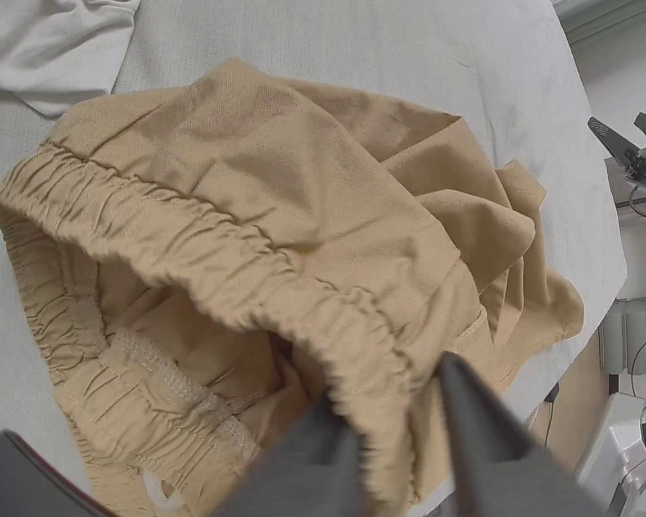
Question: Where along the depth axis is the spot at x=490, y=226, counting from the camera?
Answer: 13.5 centimetres

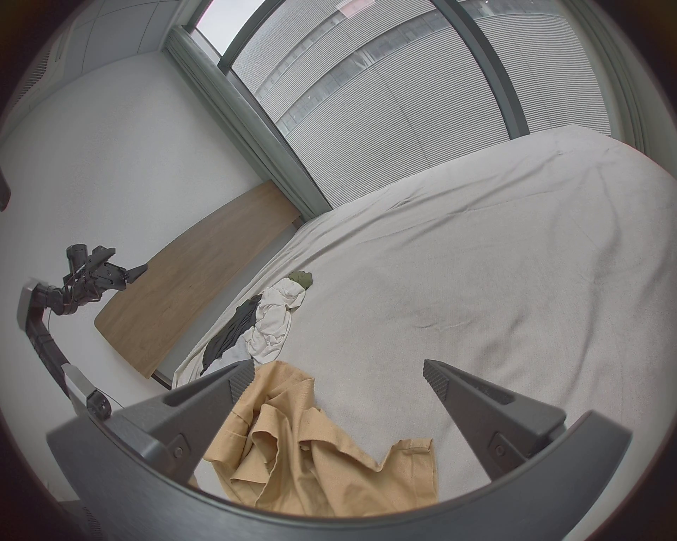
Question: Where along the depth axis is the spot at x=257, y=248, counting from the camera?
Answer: 114.5 centimetres

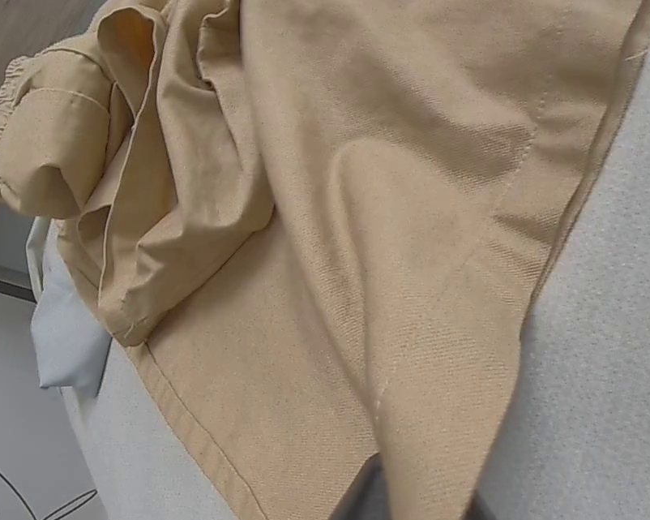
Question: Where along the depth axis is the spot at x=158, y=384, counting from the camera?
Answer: 19.5 centimetres

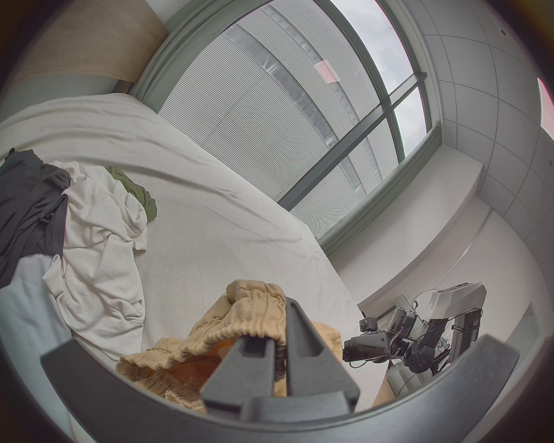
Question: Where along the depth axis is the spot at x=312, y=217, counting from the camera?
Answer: 167.9 centimetres

